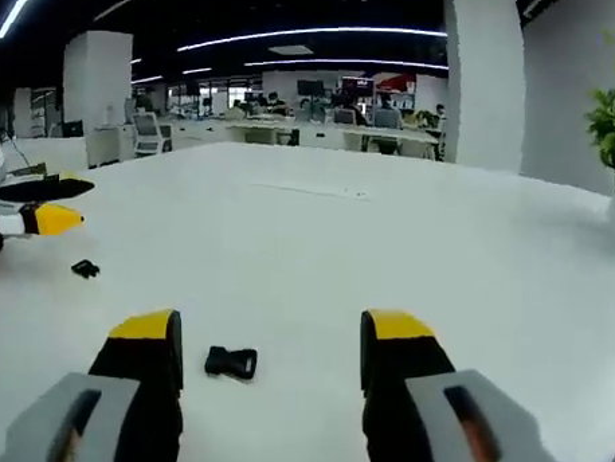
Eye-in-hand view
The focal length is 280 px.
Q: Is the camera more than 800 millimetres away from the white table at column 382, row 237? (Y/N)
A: N
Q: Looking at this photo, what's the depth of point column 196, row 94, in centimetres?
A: Depth: 453.2 centimetres.
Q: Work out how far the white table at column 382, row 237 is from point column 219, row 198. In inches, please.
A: Looks like 10.8 inches.
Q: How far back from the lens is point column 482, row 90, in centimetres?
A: It's about 201.9 centimetres away.
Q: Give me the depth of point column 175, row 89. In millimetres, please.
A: The camera is 4575 millimetres from point column 175, row 89.
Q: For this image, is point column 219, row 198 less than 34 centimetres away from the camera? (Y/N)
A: N
